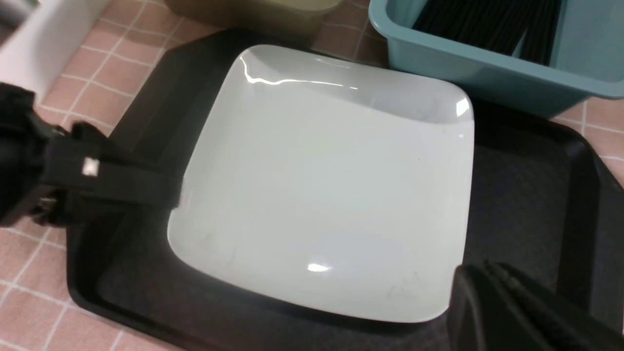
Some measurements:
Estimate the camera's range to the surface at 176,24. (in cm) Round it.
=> 48
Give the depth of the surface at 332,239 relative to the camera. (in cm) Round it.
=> 38
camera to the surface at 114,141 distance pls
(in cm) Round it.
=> 38
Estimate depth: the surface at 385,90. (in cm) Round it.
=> 44
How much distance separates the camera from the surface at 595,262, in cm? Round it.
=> 35
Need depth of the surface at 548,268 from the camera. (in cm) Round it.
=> 38
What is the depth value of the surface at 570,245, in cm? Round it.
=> 38
